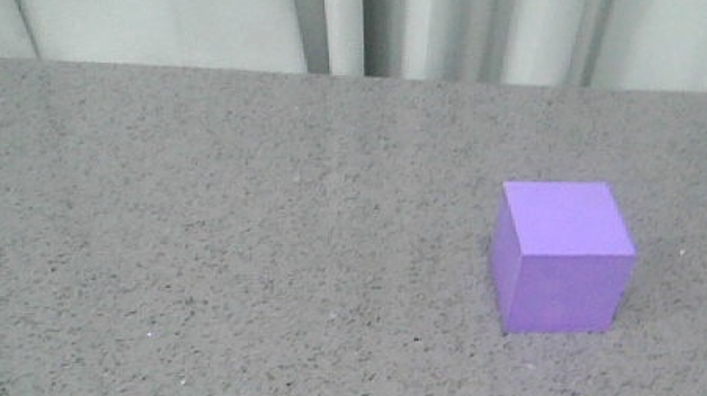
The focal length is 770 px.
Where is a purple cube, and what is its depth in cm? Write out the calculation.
Position in the image: (561, 252)
Opposite edges: (563, 182), (563, 331)
Size in pixels = 331 − 182 = 149 px
True size ≈ 8.3 cm
Depth = focal length × true size ÷ size in pixels = 770 × 8.3 ÷ 149 = 42.9 cm
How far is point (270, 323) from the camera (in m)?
0.417
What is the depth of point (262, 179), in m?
0.504
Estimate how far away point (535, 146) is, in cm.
56.2
